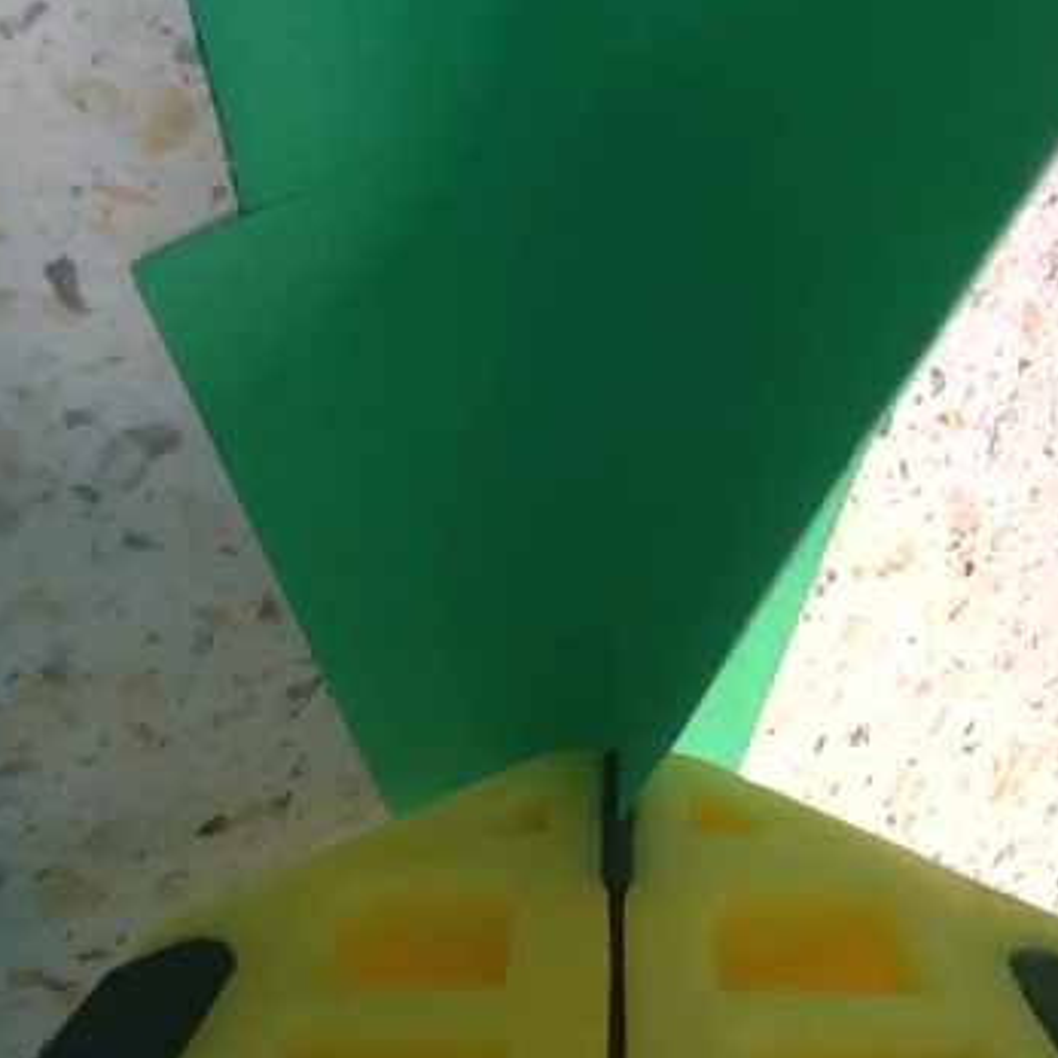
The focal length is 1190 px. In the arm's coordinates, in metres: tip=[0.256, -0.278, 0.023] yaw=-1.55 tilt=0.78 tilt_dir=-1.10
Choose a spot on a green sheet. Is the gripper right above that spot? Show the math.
Green sheet: at (660, 1)
Going straight down, the gripper lands at: (516, 753)
Offset right in the image ~ -0.003 m
Offset up in the image ~ 0.060 m
Image right, in the arm's axes = (cos(yaw), sin(yaw)) = (cos(-1.55), sin(-1.55)) = (0.021, -1.000)
Image up, in the arm's axes = (-sin(yaw), cos(yaw)) = (1.000, 0.021)
Move = offset right * image right + offset up * image up = -0.003 * (0.021, -1.000) + 0.060 * (1.000, 0.021) = (0.060, 0.004) m
New position = tip + move = (0.256, -0.278) + (0.060, 0.004) = (0.316, -0.274) m
Length of the move = sqrt(0.060**2 + 0.004**2) = 0.060 m
Lined up (within 0.02 m)? 0.060 >= 0.02, so no
